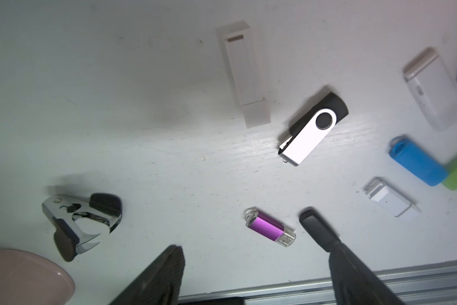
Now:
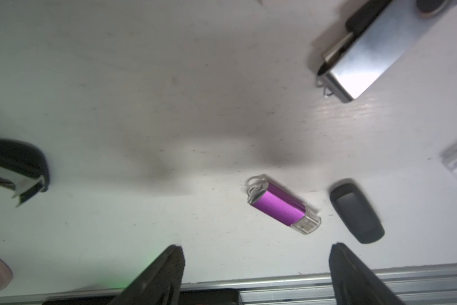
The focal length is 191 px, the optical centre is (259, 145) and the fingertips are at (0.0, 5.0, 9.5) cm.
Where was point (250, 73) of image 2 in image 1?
[243, 153]
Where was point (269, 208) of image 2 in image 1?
[260, 229]
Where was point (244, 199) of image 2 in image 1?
[243, 223]
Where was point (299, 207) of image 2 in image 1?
[279, 227]
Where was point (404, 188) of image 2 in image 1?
[347, 211]
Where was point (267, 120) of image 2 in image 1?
[254, 175]
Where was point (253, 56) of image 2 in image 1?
[244, 145]
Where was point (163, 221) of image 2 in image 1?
[189, 241]
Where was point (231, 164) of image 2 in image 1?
[234, 201]
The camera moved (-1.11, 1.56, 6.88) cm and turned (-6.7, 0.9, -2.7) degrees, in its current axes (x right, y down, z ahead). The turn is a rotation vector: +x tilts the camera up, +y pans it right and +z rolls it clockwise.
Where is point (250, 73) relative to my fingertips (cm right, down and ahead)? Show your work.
In image 1: (243, 153)
Lens distortion: small, but non-square pixels can throw off triangulation
Depth ≈ 8.0 cm
Right of the camera ≈ -0.4 cm
Down from the camera ≈ -2.8 cm
Offset = (right, down, depth) − fingertips = (-0.4, -2.8, 8.0) − (0.0, 5.0, 9.5) = (-0.4, -7.8, -1.5) cm
If I closed now, would that point be between the fingertips? no
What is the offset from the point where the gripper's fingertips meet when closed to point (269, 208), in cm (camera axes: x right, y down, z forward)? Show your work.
In image 1: (260, 229)
Lens distortion: small
Without the rotation = (260, 229) rotated by (6.7, -0.9, 2.7) degrees = (254, 203)
Shift in x = 254 − 269 = -15 px
Pixels from centre = 254 − 259 = -5 px
Depth = (focal length × move right − pixels from centre × move ahead) ÷ shift = (191 × (-1.11) − (-5) × 6.88) ÷ (-15) = (-212.01 − (-34.4)) ÷ (-15) = -177.61 ÷ (-15) = 11.8 cm
Right of the camera ≈ 0.6 cm
Down from the camera ≈ 3.7 cm
Offset = (right, down, depth) − fingertips = (0.6, 3.7, 11.8) − (0.0, 5.0, 9.5) = (0.6, -1.3, 2.3) cm
If I closed now, would that point be between the fingertips? no
